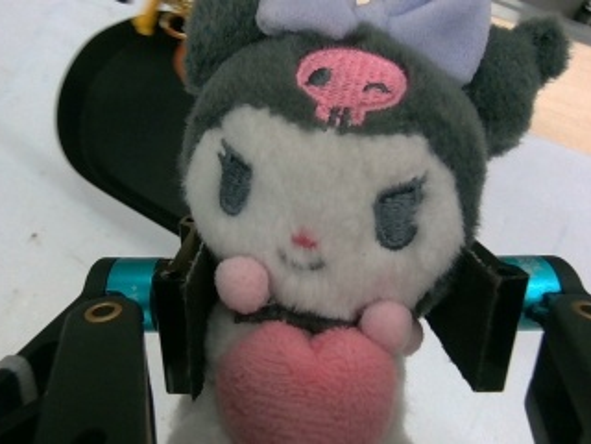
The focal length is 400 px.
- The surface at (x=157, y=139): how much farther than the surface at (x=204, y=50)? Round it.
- 26 cm
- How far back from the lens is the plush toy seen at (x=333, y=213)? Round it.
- 6 cm
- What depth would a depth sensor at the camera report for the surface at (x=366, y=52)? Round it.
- 7 cm
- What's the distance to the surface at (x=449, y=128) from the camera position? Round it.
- 6 cm
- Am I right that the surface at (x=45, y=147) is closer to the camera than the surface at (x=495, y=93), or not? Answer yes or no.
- no
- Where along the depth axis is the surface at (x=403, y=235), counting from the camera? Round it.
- 6 cm
